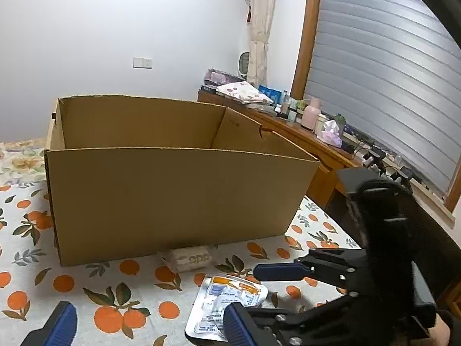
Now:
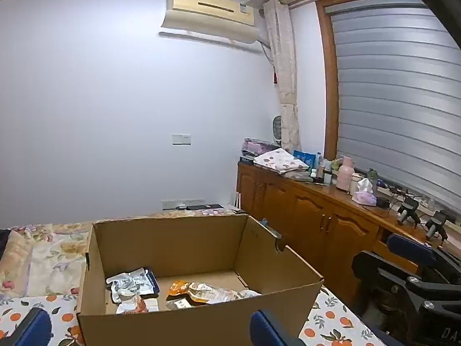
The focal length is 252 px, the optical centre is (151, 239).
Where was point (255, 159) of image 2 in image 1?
[218, 88]
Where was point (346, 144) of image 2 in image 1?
[315, 88]
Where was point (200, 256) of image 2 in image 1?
[173, 144]
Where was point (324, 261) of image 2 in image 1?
hidden
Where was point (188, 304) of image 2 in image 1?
hidden
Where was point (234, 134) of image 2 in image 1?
[197, 65]
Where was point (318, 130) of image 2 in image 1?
[287, 70]
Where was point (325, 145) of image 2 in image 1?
[293, 85]
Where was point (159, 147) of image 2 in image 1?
[119, 69]
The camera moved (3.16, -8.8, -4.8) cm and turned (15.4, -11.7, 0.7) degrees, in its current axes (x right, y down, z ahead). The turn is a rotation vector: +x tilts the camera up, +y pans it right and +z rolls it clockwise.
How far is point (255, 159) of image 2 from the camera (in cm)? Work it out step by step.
In image 1: (218, 88)
Lens distortion: too large to triangulate
Depth by eye ~ 186.2 cm
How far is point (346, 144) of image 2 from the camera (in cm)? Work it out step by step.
In image 1: (315, 88)
Lens distortion: too large to triangulate
Depth by eye ~ 138.4 cm
